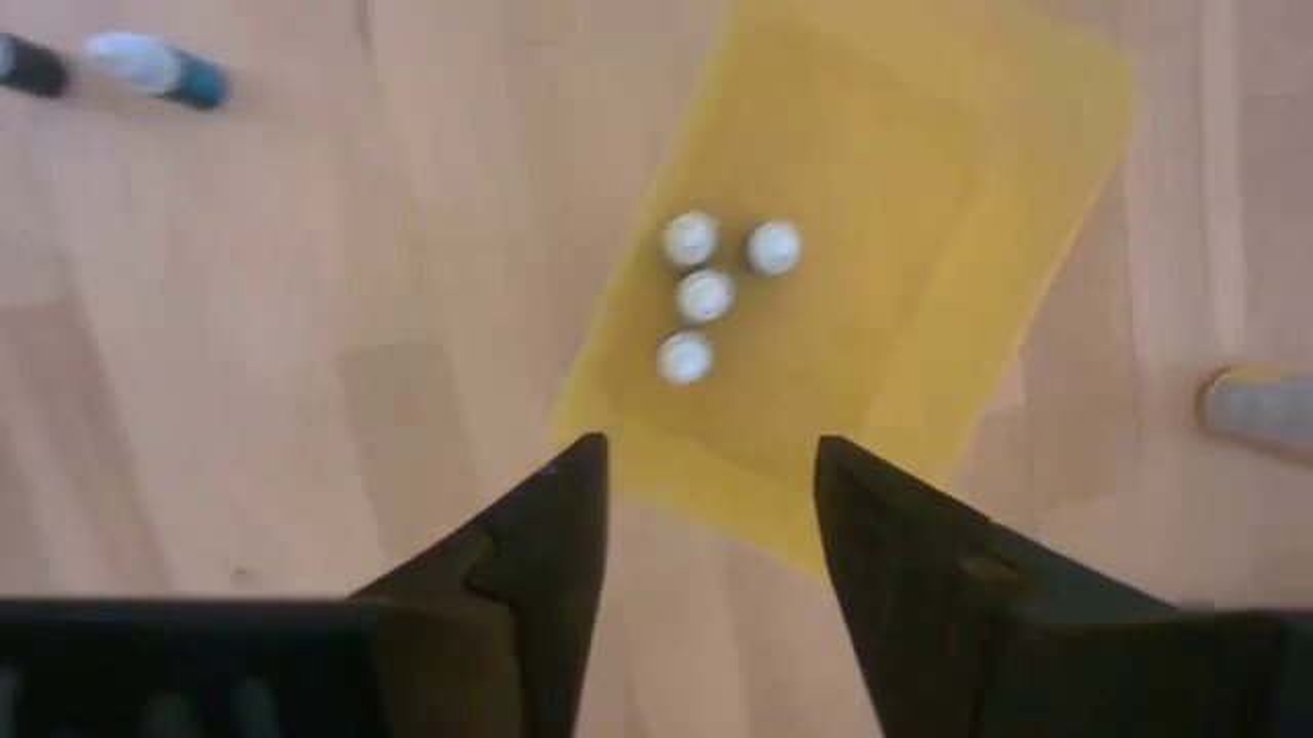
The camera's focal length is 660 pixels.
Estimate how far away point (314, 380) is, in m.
0.267
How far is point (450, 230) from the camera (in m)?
0.258
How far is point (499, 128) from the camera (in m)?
0.252
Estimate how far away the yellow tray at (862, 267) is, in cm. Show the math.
Physical size ≈ 16.0 cm
Edges: (663, 172), (1022, 334)
Apparent size = √((1022 - 663)² + (334 - 172)²) = 394 px
Depth = focal length × physical size / apparent size = 660 × 16.0 / 394 = 26.8 cm
